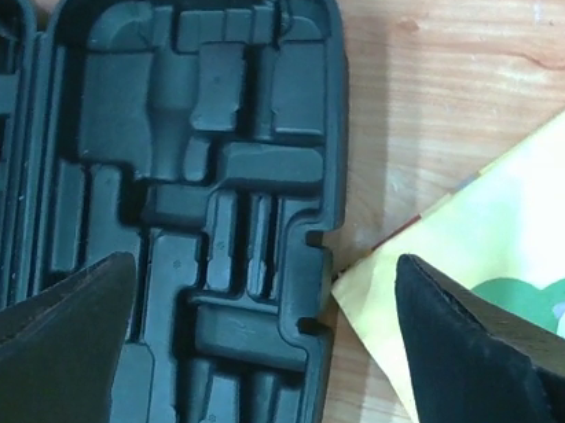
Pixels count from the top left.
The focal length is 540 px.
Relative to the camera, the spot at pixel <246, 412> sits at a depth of 22 centimetres.
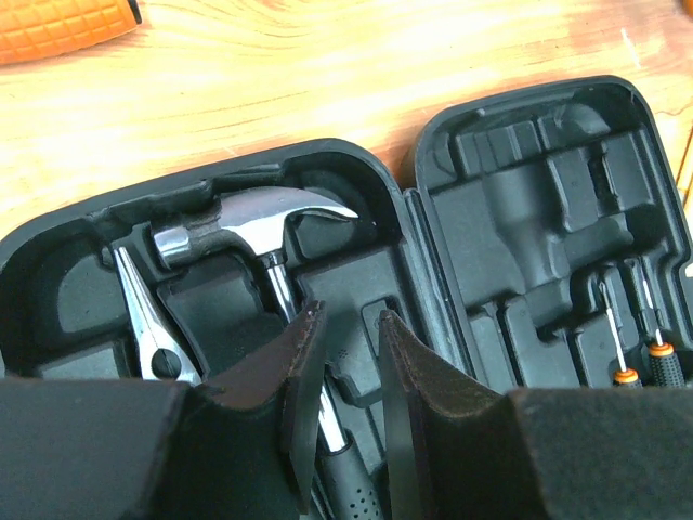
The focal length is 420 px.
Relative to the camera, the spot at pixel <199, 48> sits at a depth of 17 centimetres.
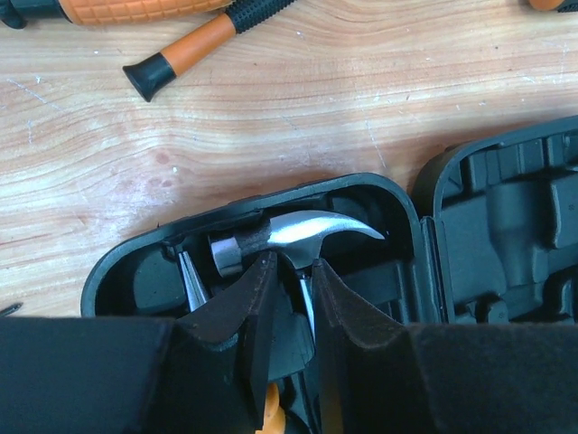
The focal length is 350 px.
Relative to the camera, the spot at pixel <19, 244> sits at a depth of 15 centimetres.
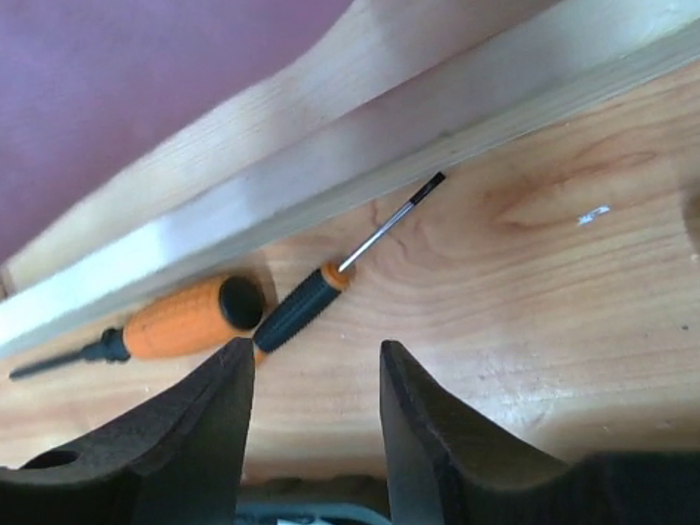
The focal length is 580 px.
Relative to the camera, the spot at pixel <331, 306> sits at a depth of 22 centimetres.
